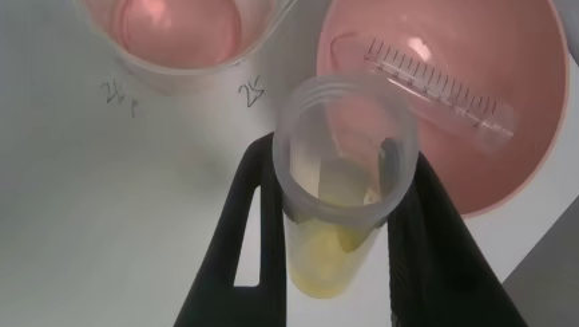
The tube at pixel (440, 83) is at a depth of 10.6 in.
The camera sees point (90, 186) at a depth of 9.9 in.
Relative to the camera, point (20, 64) is deeper than point (444, 229) by 5.9 in.
